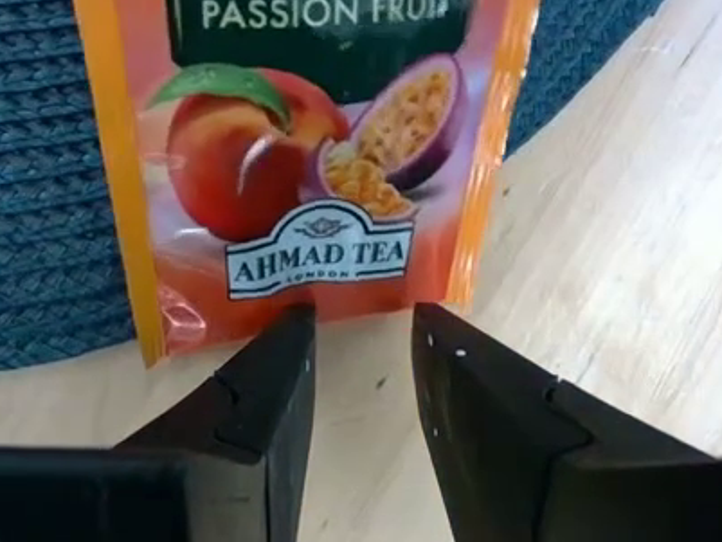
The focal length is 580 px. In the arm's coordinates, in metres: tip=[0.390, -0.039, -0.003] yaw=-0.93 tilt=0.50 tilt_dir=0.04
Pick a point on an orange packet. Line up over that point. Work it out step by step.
Orange packet: pixel (308, 22)
Going straight down, the gripper lands at: (339, 325)
Gap right in the image ≈ -0.019 m
Gap up in the image ≈ 0.042 m
Image right, in the arm's axes = (cos(yaw), sin(yaw)) = (cos(-0.93), sin(-0.93)) = (0.598, -0.802)
Image up, in the arm's axes = (-sin(yaw), cos(yaw)) = (0.802, 0.598)
Move = gap right × image right + gap up × image up = -0.019 × (0.598, -0.802) + 0.042 × (0.802, 0.598) = (0.022, 0.040) m
Target = tip + move = (0.390, -0.039) + (0.022, 0.040) = (0.412, 0.001) m
Length of the move = √(0.022² + 0.040²) = 0.046 m
Lined up before the move (within 0.02 m)? 0.046 ≥ 0.02, so no
